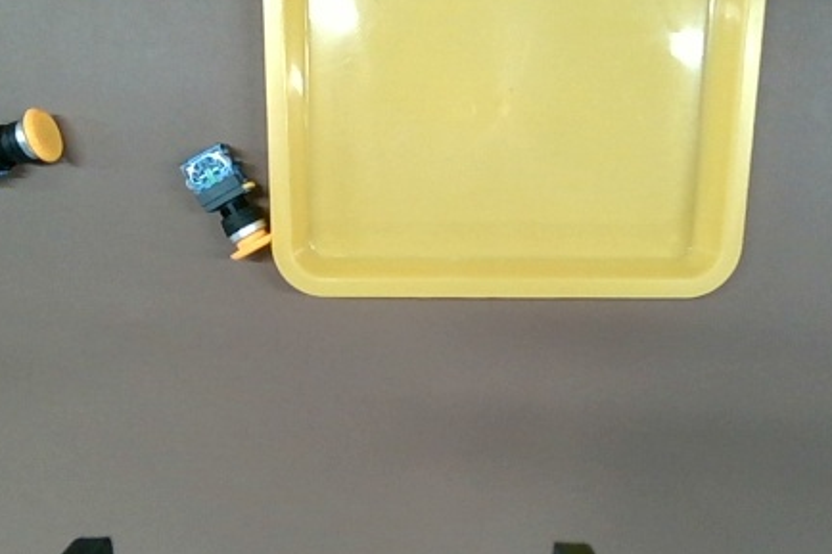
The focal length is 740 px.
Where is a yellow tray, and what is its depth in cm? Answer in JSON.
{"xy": [280, 96], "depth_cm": 51.0}
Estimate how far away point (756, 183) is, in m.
0.540
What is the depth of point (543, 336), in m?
0.570
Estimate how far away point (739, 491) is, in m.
0.593
